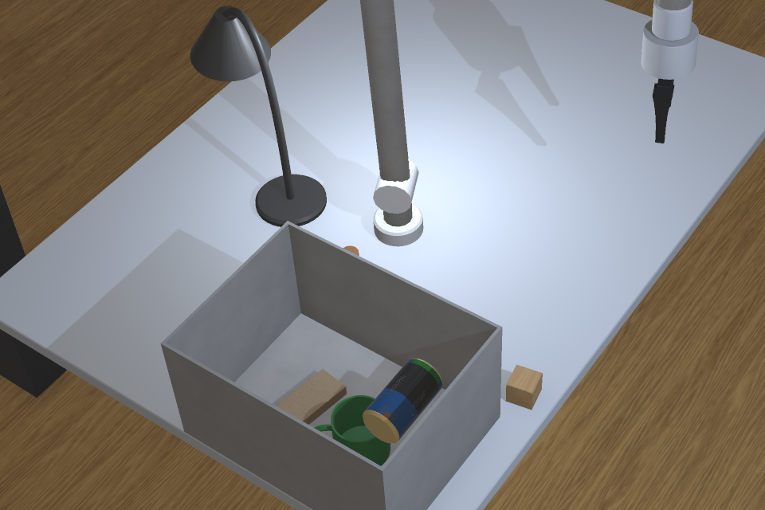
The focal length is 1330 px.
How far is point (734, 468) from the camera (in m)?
2.97
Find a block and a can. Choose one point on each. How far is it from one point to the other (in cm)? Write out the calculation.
Block: at (523, 386), depth ≈ 208.6 cm
Can: at (402, 400), depth ≈ 195.3 cm
Gap across the image ≈ 19.1 cm
Depth gap = 208.6 - 195.3 = 13.3 cm
Distance = √(gap across the image² + depth gap²) = √(19.1² + 13.3²) = 23.3 cm
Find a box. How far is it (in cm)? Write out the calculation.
Position in the image: (314, 397)
Edge pixels: (302, 385), (323, 412)
Span in the image = √((323 - 302)² + (412 - 385)²) = 34 px
Real span ≈ 5.7 cm
Depth = focal length · real span / span in the image = 1330 · 5.7 / 34 = 223.0 cm
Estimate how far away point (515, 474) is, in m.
2.98
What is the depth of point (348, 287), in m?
2.12
